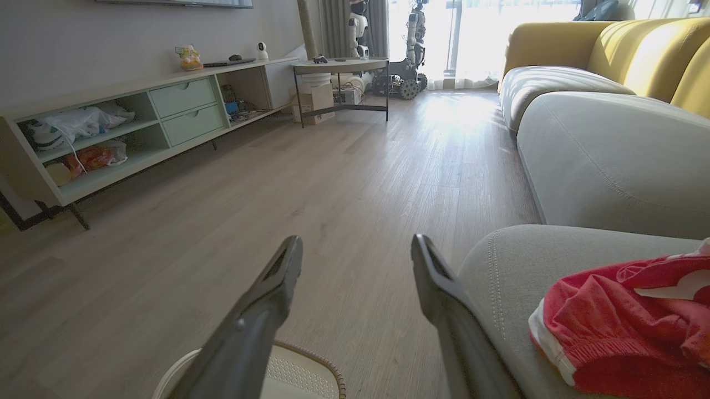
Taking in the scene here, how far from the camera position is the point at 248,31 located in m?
2.239

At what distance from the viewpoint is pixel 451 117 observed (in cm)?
221.4

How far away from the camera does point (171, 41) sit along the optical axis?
1.683m

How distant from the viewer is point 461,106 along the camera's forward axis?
253.2cm

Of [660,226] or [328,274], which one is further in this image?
[328,274]

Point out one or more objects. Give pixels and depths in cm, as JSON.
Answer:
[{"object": "small table", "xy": [340, 67], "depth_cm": 197.6}]

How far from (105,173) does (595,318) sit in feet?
5.457

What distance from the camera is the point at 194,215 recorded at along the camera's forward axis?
1176mm

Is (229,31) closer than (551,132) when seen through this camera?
No

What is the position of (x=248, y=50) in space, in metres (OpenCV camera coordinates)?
(-0.878, -1.227, 2.256)

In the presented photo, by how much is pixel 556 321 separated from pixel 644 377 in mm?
66

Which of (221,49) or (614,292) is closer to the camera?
(614,292)

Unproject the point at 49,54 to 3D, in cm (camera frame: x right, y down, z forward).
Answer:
(-138.2, -66.0, 117.1)

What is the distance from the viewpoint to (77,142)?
112.3 cm

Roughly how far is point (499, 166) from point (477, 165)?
100mm

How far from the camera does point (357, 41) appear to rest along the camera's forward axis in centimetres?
314.5

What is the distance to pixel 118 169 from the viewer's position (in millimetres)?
1252

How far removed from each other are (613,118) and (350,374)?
1.011 metres
